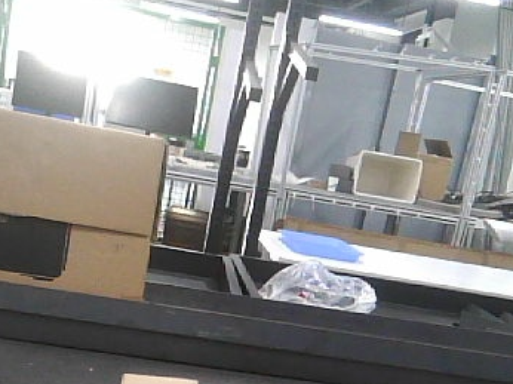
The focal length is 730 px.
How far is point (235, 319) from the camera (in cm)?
98.9
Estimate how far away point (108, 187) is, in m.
0.959
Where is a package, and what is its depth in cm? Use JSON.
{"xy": [306, 282], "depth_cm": 178.7}
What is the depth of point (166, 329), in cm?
98.2
